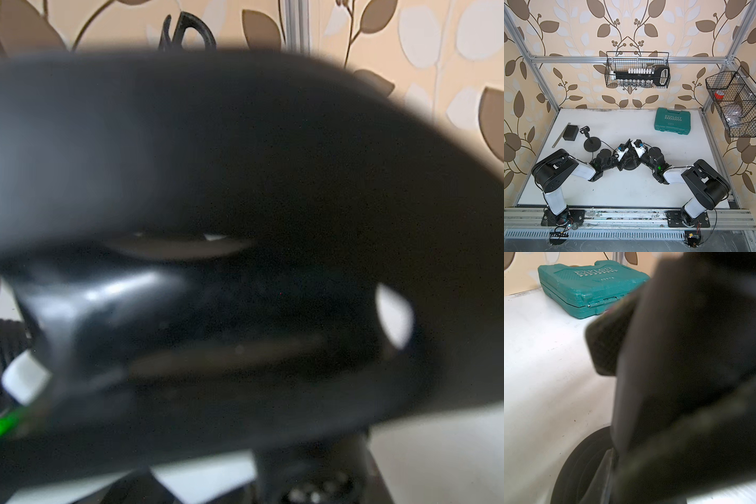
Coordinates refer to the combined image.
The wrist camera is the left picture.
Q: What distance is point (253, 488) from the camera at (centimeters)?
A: 6.7 cm
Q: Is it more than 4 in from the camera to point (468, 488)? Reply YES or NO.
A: YES
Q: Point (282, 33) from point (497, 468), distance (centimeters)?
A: 73.0 cm
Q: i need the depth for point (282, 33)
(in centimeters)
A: 70.5 cm
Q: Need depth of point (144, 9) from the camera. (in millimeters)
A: 592 mm
